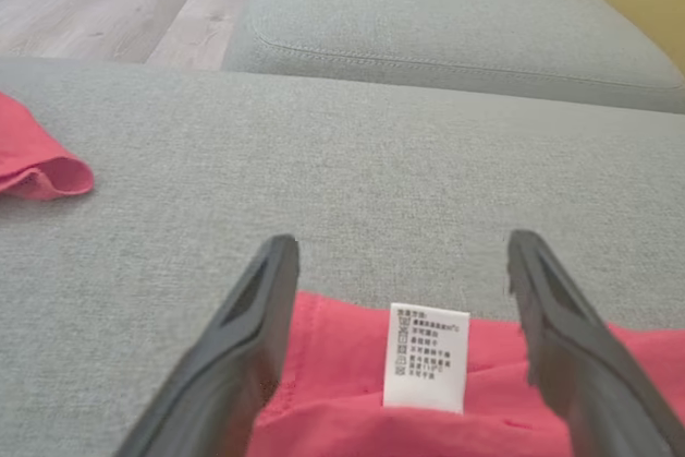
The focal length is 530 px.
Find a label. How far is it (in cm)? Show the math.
Pixel: (426, 347)
Endpoints: (422, 407), (431, 308)
Apparent size = sqrt((431 - 422)^2 + (407 - 308)^2) = 99 px
Real size ≈ 3.1 cm
Depth = focal length * real size / apparent size = 530 * 3.1 / 99 = 16.6 cm
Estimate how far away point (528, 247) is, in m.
0.100
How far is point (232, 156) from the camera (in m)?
0.292
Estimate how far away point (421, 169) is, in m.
0.305
